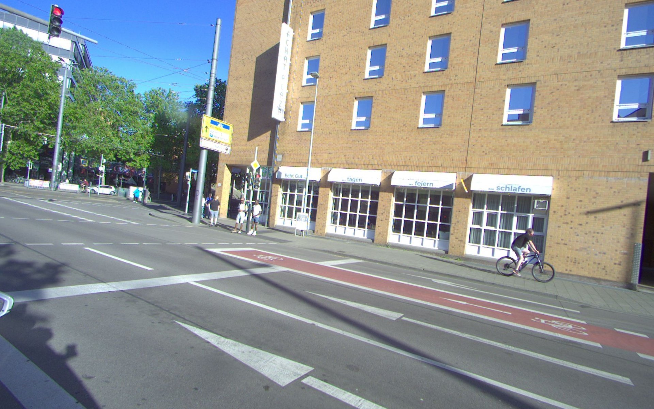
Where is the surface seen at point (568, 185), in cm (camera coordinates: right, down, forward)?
(989, -112, 1385)

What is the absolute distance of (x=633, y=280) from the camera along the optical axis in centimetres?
1266

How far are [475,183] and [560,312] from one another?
26.9ft

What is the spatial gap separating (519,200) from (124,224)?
17686 mm

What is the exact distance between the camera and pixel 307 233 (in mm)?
18339

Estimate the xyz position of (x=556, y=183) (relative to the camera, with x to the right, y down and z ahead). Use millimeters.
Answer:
(9508, -1215, 14026)

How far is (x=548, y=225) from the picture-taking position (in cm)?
1423

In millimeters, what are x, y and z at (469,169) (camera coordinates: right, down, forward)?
(6651, -1996, 15826)

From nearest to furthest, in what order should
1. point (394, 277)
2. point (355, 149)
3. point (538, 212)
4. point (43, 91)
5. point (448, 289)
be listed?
point (448, 289) → point (394, 277) → point (538, 212) → point (355, 149) → point (43, 91)

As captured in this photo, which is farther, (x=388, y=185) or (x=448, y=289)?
(x=388, y=185)

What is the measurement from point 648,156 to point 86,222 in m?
22.2

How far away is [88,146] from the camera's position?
50.6 metres

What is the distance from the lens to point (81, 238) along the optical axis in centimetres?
949

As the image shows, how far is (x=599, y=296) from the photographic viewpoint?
10.7 meters

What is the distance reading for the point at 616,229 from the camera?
42.6 ft

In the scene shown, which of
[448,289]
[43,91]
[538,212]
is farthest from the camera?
[43,91]

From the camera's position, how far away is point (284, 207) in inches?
877

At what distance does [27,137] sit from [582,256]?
6652 centimetres

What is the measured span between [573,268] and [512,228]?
184 inches

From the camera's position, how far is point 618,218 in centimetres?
1299

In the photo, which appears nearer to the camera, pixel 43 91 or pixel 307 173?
pixel 307 173

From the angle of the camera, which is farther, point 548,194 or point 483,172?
point 483,172

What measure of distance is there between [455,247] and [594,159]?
6.42 m
